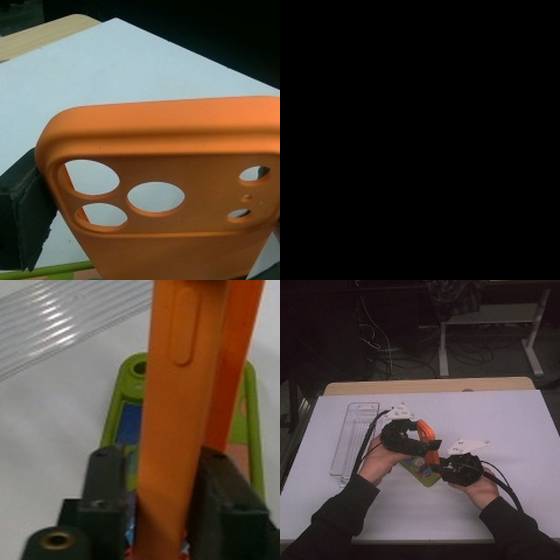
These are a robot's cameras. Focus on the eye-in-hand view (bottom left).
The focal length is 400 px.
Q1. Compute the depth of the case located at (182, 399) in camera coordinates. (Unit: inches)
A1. Roughly 2.8 in

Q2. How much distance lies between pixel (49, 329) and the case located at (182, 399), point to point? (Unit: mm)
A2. Roughly 240 mm

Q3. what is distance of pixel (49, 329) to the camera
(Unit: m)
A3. Roughly 0.290 m

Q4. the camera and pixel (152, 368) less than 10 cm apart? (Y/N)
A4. Y

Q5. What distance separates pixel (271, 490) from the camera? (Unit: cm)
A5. Roughly 18.4 cm

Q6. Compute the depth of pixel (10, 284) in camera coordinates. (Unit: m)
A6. Roughly 0.342 m

